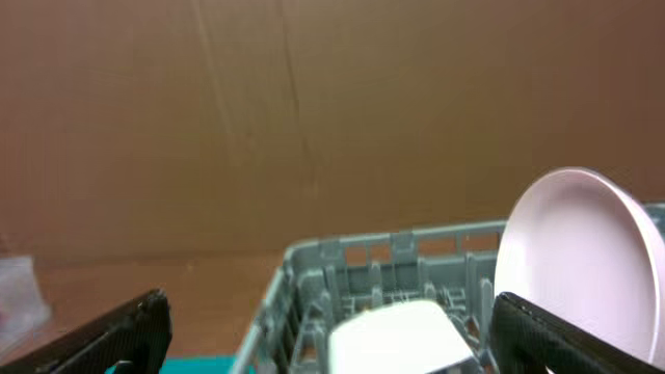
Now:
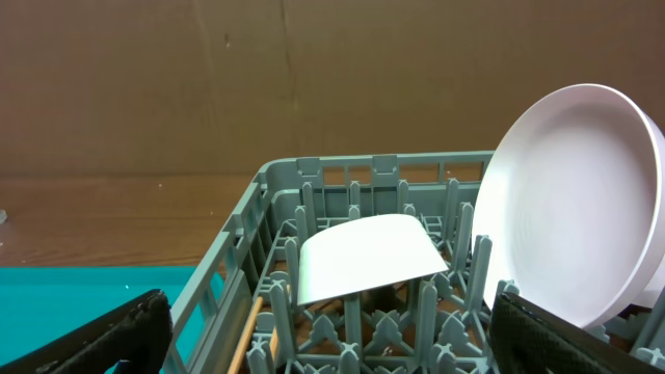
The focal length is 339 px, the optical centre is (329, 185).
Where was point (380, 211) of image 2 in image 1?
[402, 286]
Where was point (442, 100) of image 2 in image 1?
[451, 171]
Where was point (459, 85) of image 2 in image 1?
[466, 156]
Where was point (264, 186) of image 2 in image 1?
[289, 272]
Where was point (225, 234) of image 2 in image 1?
[257, 328]
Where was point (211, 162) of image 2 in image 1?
[237, 244]
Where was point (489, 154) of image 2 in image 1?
[503, 225]
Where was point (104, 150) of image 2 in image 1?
[138, 238]
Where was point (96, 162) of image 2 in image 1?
[130, 250]
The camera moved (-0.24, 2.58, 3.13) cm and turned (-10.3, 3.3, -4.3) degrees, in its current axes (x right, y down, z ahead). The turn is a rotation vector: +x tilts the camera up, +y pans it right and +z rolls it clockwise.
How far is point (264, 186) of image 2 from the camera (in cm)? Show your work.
Match in image 1: (289, 272)
Lens distortion: small
Corrected for the turn = (289, 272) rotated by (10.3, -3.3, 4.3) degrees = (266, 206)
Parallax in y = 206 - 186 = 20 px
Pixels from centre = 206 - 185 = 21 px
Depth = (focal length · move down - pixels from centre · move ahead) / parallax = (339 · 2.58 - 21 · 3.13) / 20 = (874.62 - 65.73) / 20 = 808.89 / 20 = 40.4 cm
